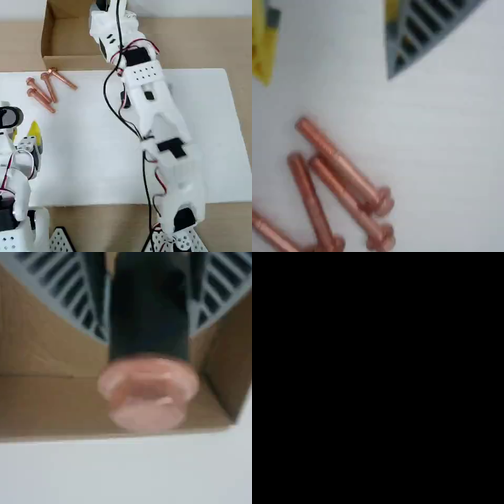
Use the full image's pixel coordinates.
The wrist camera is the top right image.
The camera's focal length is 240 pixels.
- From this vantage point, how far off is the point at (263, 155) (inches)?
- 7.5 inches
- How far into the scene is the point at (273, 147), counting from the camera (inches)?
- 7.5 inches
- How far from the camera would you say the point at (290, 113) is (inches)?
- 7.6 inches
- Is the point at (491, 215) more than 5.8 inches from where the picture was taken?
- Yes
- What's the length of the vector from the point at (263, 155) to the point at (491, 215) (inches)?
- 7.7 inches
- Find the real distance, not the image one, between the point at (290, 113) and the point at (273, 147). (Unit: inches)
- 1.2 inches
